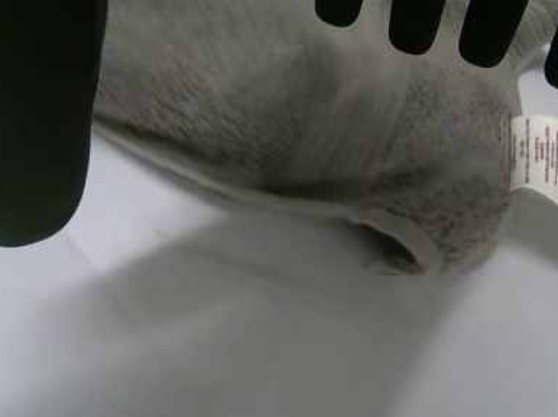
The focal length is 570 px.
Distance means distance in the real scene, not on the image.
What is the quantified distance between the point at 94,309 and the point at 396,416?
0.089 metres

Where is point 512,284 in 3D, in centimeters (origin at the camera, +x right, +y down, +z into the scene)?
(8.9, 2.9, 21.0)

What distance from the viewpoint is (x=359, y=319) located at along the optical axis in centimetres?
17.9

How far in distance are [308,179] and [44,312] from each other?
9.8 cm

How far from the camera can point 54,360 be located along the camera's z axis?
14.4 cm

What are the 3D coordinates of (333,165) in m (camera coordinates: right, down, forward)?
(0.020, -0.016, 0.211)

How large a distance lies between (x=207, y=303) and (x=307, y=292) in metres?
0.032

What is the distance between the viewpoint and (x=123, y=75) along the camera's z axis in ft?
0.678

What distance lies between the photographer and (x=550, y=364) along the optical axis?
0.630 ft

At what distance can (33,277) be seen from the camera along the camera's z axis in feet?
0.513

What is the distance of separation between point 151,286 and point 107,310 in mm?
14

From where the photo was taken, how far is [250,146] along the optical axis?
20.7cm

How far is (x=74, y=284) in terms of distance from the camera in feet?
0.519

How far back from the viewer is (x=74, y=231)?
0.554ft

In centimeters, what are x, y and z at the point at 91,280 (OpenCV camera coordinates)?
(-5.1, 2.0, 16.0)

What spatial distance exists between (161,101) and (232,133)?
0.027 meters

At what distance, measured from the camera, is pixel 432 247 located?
0.656ft

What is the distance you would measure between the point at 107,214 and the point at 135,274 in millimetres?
23
